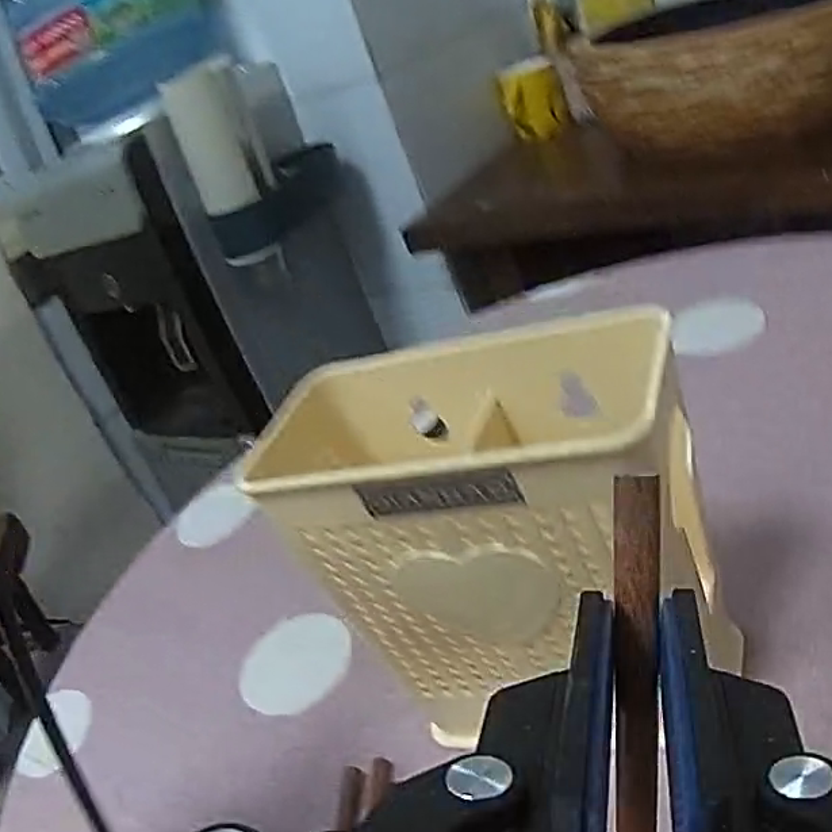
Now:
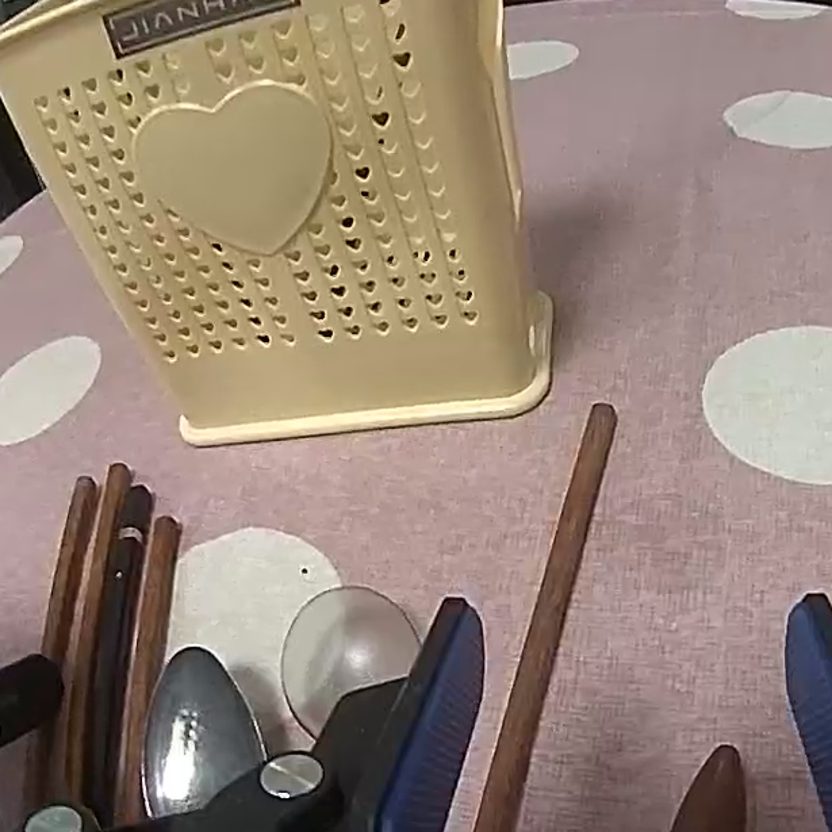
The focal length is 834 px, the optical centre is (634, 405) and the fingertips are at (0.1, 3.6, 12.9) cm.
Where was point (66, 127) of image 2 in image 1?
[330, 551]
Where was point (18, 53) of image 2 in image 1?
[282, 498]
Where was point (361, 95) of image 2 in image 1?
[580, 560]
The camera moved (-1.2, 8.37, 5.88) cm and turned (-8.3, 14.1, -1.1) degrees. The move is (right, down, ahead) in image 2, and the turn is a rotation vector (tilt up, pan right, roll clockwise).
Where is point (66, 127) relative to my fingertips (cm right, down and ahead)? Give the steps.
In image 1: (330, 551)
Lens distortion: too large to triangulate
Depth ≈ 17.4 cm
Right of the camera ≈ -15.0 cm
Down from the camera ≈ -7.4 cm
From the fingertips = (right, down, depth) - fingertips = (-15.0, -7.4, 17.4) - (0.1, 3.6, 12.9) = (-15.1, -11.0, 4.5) cm
Is that point where the fingertips would close? no
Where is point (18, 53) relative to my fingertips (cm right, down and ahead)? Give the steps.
In image 1: (282, 498)
Lens distortion: too large to triangulate
Depth ≈ 15.6 cm
Right of the camera ≈ -15.9 cm
Down from the camera ≈ -9.0 cm
From the fingertips = (right, down, depth) - fingertips = (-15.9, -9.0, 15.6) - (0.1, 3.6, 12.9) = (-16.0, -12.6, 2.7) cm
Is that point where the fingertips would close? no
